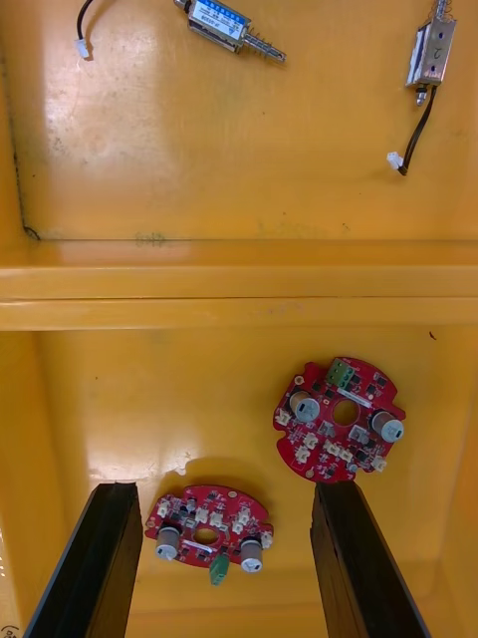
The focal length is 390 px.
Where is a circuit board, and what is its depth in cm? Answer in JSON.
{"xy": [318, 444], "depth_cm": 26.6}
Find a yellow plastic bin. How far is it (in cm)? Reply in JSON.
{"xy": [164, 240], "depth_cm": 23.8}
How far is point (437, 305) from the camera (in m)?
0.189
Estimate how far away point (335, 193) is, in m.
0.236
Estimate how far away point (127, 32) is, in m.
0.205
